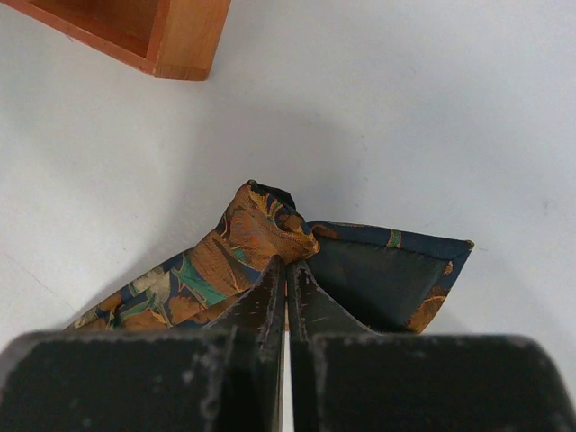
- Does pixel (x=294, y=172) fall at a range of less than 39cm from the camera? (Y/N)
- Y
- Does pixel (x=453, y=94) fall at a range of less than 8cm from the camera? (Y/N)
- N
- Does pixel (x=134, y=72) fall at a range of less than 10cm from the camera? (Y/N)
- N
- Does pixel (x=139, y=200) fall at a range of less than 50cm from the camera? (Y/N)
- Y
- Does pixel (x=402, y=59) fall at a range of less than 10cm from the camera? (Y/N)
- N
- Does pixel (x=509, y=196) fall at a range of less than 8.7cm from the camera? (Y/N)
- N
